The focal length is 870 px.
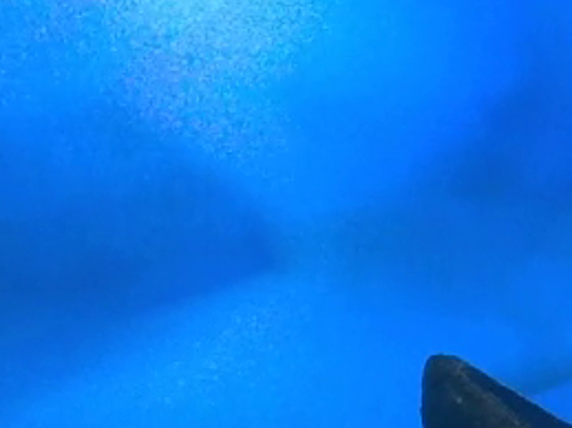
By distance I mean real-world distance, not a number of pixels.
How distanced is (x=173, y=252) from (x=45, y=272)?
2.8cm

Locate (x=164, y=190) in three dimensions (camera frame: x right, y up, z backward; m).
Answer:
(-0.026, 0.005, -0.184)

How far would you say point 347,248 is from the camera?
8.11 inches

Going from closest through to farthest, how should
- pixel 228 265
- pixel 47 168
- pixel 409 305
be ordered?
pixel 47 168 < pixel 228 265 < pixel 409 305

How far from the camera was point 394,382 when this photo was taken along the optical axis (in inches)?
8.81

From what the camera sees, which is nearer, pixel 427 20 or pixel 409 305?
pixel 427 20

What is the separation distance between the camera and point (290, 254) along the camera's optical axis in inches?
7.90

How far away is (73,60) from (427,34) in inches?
3.09

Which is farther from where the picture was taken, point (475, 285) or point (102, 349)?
point (475, 285)

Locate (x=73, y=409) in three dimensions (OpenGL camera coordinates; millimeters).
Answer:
(-48, -44, -191)

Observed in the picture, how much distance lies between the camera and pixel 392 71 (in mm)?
197

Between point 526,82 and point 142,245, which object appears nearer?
point 142,245

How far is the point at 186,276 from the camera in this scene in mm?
192

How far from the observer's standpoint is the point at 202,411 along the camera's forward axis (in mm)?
204

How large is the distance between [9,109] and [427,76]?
93 mm

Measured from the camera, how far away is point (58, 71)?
0.551ft

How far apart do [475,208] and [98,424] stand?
0.344ft

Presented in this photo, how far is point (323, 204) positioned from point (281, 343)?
1.38 inches

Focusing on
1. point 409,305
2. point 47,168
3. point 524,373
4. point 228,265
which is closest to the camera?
point 47,168

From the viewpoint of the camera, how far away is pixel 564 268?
234mm

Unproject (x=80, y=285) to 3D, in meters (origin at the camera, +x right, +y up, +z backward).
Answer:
(-0.044, -0.015, -0.183)

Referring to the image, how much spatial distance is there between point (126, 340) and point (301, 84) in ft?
0.223

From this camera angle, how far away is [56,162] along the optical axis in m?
0.173
